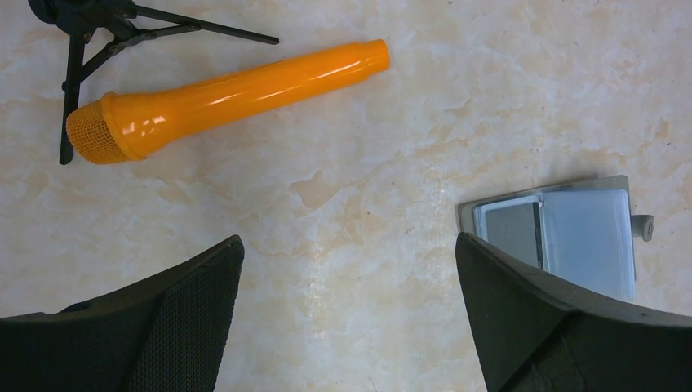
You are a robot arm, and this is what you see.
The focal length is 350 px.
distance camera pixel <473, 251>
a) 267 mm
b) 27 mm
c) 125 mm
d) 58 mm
c)
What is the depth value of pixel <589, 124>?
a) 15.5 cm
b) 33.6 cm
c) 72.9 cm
b)
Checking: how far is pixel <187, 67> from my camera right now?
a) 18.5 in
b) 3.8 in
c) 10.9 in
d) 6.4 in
c)
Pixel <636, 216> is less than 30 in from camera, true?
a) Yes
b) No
a)
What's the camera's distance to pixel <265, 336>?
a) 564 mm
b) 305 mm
b)
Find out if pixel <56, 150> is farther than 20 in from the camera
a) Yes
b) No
b)
